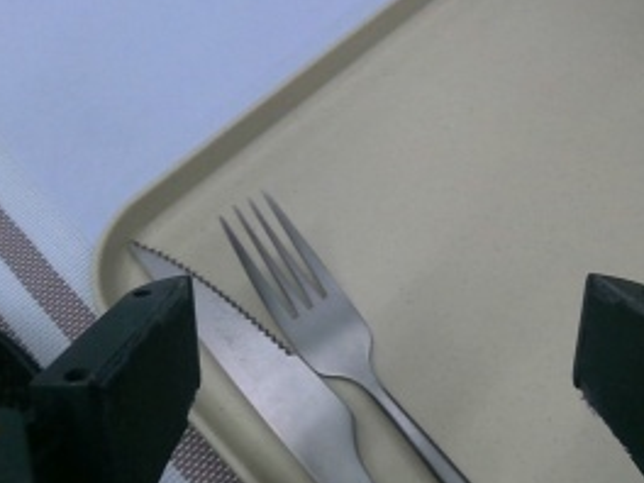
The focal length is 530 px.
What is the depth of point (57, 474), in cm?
6.5
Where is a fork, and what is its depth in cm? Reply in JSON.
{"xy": [318, 320], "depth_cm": 17.8}
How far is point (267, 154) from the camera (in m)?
0.21
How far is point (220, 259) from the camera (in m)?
0.19
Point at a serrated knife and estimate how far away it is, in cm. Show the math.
Pixel: (306, 413)
Edge pixels: (261, 417), (314, 374)
Apparent size = √((314 - 261)² + (417 - 374)²) = 68 px
True size ≈ 2.1 cm
Distance = focal length × true size / apparent size = 530 × 2.1 / 68 = 16.4 cm
